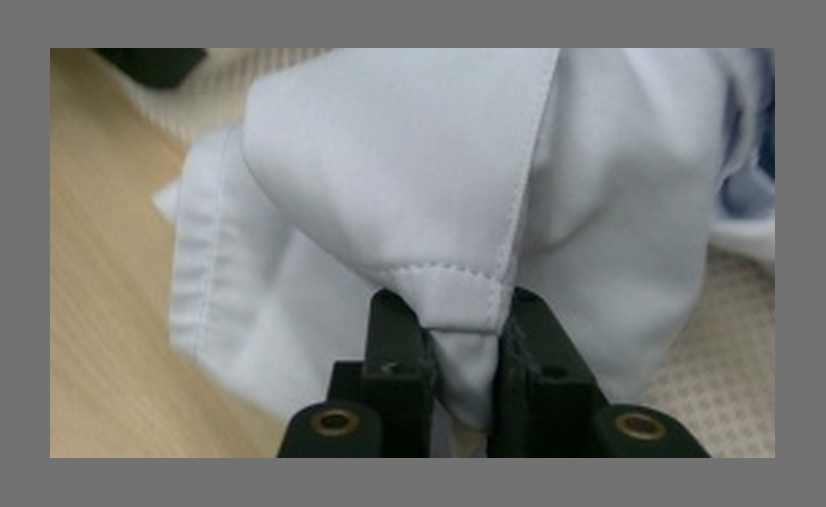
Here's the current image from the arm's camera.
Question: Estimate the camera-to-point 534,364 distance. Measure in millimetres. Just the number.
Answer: 75

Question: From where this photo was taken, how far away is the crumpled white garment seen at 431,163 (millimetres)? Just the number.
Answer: 89

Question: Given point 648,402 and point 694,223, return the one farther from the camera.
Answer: point 648,402

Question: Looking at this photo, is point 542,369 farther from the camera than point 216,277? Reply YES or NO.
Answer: NO

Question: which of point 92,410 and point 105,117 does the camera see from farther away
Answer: point 105,117

